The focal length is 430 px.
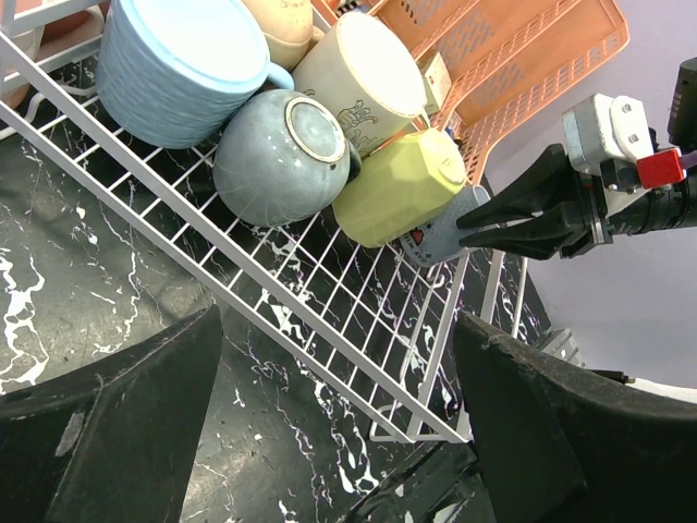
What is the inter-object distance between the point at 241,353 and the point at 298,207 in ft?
0.44

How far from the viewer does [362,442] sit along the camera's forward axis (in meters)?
0.41

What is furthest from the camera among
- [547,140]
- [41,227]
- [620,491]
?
[547,140]

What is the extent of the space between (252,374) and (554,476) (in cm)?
30.7

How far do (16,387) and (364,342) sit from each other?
0.29m

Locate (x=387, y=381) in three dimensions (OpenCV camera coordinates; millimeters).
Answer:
(33, 84, 304)

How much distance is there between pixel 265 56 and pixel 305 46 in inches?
3.13

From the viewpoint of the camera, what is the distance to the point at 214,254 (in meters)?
0.37

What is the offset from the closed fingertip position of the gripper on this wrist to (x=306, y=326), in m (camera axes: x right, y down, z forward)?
(-0.031, 0.040, 0.258)

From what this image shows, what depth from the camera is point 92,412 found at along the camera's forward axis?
0.07 meters

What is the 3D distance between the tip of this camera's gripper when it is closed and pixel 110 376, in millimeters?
78

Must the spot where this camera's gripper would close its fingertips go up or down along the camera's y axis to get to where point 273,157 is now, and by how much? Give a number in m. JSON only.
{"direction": "up", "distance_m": 0.090}

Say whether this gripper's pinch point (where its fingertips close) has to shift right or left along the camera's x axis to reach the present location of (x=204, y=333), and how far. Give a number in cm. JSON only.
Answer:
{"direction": "left", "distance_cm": 4.0}

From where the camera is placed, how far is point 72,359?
0.28 meters

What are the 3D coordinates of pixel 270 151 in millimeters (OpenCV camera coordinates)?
(-47, -74, 283)

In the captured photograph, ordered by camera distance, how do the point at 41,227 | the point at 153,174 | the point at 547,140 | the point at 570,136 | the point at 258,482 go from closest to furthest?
the point at 153,174 < the point at 570,136 < the point at 41,227 < the point at 258,482 < the point at 547,140

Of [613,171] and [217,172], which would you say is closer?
[613,171]

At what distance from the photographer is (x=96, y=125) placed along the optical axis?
22.6 cm

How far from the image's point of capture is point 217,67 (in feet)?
0.87

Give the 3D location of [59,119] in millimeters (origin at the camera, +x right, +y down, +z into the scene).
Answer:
(-184, -94, 275)

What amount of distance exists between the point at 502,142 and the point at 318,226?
1.598 feet

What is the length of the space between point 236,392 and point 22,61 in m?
0.26

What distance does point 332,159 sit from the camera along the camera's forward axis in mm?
304

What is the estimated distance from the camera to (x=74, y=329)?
28.4 cm

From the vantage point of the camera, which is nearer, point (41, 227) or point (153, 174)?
point (153, 174)

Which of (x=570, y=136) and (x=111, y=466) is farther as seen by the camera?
(x=570, y=136)

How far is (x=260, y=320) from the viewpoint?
31.5cm
